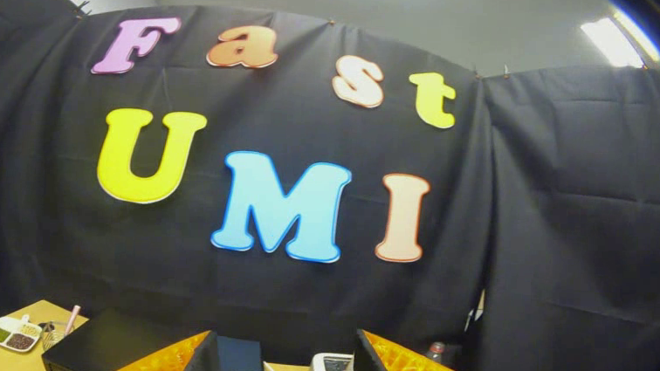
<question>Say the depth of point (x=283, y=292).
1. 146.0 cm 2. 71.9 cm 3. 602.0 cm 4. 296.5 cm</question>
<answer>2.</answer>
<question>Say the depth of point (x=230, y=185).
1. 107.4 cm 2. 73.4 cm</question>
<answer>2.</answer>
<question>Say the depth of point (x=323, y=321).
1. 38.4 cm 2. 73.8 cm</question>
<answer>2.</answer>
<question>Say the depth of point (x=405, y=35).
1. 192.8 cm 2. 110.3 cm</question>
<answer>2.</answer>
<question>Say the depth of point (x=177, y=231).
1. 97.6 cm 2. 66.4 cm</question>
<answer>2.</answer>
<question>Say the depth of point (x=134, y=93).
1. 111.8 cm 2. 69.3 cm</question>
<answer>2.</answer>
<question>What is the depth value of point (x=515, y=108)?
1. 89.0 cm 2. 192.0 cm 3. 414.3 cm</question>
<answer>1.</answer>
